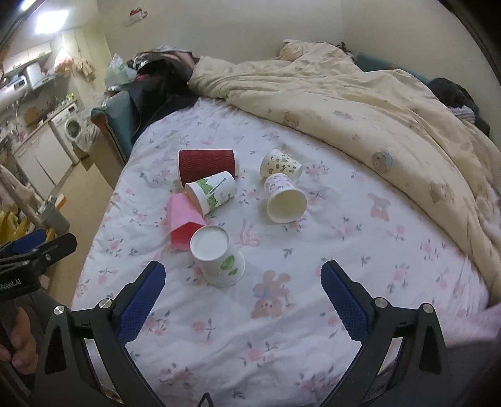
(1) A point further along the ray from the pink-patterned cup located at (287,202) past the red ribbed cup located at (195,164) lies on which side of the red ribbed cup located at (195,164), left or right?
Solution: Left
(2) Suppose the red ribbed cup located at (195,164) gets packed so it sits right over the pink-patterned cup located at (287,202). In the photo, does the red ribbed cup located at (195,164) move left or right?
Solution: Right
